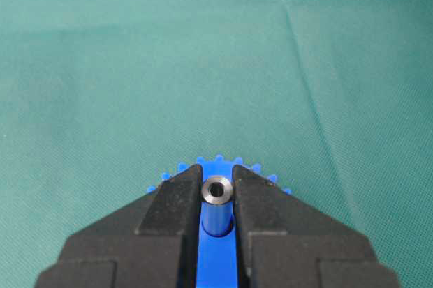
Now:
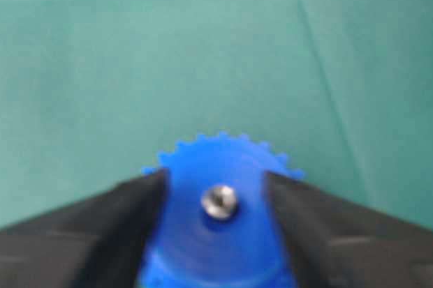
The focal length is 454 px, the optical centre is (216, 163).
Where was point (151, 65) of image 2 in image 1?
[154, 92]
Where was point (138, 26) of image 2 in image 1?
[143, 55]
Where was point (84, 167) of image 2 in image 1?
[92, 185]
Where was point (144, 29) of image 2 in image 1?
[148, 59]
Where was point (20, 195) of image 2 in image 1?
[33, 211]
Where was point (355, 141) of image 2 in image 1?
[341, 163]
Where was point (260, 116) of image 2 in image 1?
[254, 140]
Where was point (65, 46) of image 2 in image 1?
[76, 73]
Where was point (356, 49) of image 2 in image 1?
[343, 79]
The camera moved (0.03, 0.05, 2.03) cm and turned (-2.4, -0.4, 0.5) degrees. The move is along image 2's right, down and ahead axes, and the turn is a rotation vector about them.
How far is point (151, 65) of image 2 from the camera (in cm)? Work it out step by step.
Same point in image 1: (154, 92)
Lens distortion: small
With the camera's turn undone = (154, 92) rotated by (2.4, 0.4, -0.5) degrees = (156, 73)
Parallax in y = 73 - 65 = 8 px, too small to triangulate
Depth by eye ≈ 25.0 cm
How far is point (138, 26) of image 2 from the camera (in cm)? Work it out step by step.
Same point in image 1: (143, 55)
Lens distortion: small
With the camera's turn undone = (143, 55) rotated by (2.4, 0.4, -0.5) degrees = (144, 35)
Parallax in y = 35 - 26 = 9 px, too small to triangulate
Depth by eye ≈ 26.2 cm
